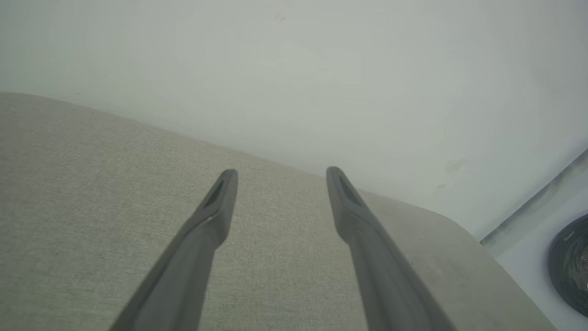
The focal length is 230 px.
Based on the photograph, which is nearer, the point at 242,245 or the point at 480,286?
the point at 242,245

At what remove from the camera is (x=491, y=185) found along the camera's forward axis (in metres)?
0.855

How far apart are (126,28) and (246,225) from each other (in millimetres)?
485

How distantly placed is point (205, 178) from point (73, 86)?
0.451 meters

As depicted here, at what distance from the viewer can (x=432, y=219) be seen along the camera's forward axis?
22.09 inches

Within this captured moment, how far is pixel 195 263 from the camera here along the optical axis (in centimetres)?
6.6

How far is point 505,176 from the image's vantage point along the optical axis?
839 mm

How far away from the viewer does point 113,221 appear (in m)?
0.217

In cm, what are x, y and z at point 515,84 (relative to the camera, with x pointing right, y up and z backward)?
(67.0, 22.0, -64.3)

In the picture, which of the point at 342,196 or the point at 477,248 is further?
the point at 477,248

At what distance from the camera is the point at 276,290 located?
228 millimetres

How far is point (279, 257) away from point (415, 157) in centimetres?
63.6

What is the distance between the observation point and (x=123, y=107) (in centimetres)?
52.8

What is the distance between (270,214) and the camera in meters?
0.319

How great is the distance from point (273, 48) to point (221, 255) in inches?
17.59

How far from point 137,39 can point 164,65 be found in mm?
69

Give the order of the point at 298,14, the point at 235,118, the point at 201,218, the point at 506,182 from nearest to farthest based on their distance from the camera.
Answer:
1. the point at 201,218
2. the point at 298,14
3. the point at 235,118
4. the point at 506,182

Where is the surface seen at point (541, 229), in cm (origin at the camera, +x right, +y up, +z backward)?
(111.9, -32.3, -94.2)

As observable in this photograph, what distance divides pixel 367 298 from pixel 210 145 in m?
0.416

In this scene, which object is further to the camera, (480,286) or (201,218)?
(480,286)

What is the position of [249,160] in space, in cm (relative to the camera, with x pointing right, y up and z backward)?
(-8.3, -0.4, -43.4)

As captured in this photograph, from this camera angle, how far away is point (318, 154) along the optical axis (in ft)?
2.194

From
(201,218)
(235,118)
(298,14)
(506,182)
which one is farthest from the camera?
(506,182)
